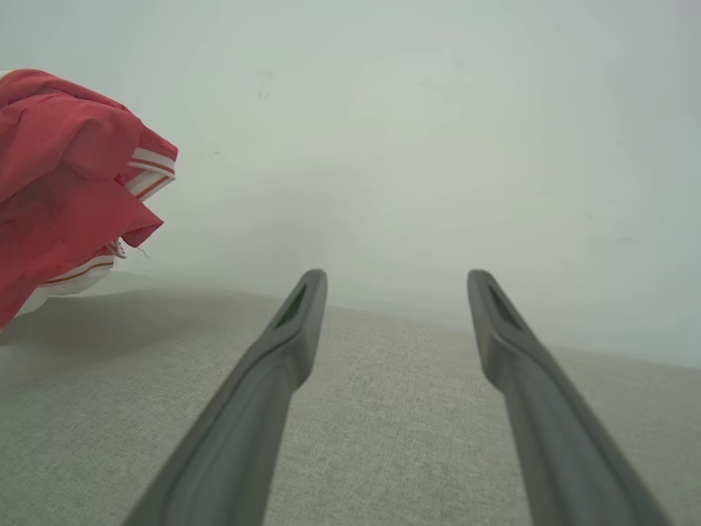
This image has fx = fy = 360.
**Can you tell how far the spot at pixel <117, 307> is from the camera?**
The spot at pixel <117, 307> lies at roughly 457 mm from the camera.

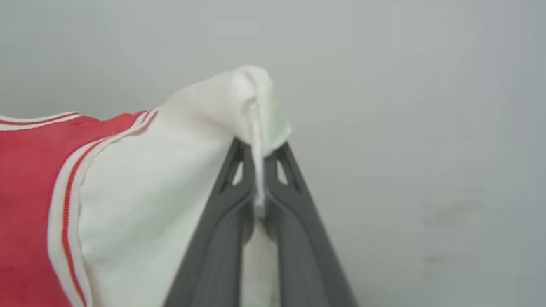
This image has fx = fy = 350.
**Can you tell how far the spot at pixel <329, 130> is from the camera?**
The spot at pixel <329, 130> lies at roughly 496 mm from the camera.

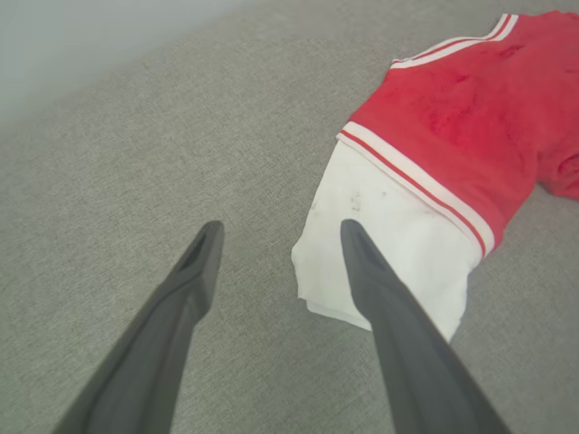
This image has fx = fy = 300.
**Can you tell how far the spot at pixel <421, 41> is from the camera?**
The spot at pixel <421, 41> lies at roughly 268 mm from the camera.

